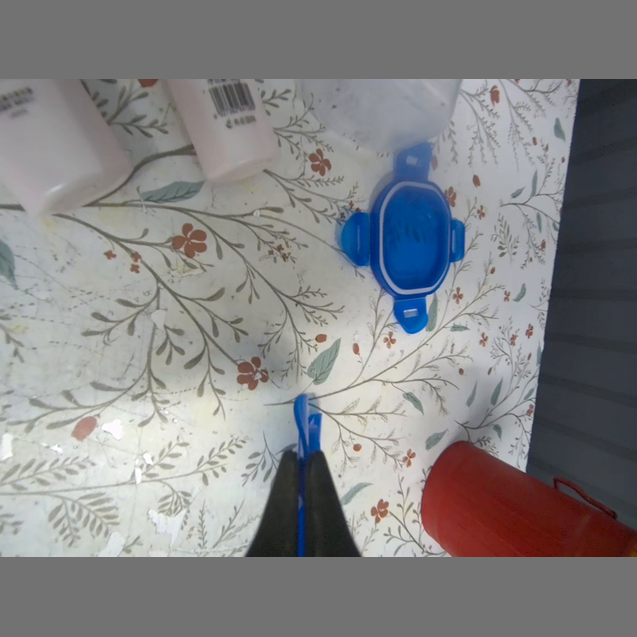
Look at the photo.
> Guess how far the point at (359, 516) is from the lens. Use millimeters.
218
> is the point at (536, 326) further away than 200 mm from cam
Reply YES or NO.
YES
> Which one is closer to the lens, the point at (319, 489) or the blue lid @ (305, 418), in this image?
point at (319, 489)
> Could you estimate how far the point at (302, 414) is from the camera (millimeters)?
175
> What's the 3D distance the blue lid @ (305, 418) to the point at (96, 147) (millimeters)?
163
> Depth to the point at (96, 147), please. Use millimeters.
94
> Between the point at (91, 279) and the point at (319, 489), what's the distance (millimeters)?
126
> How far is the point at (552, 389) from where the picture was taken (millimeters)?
390
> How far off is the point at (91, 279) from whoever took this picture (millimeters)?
116
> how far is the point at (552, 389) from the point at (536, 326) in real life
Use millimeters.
112
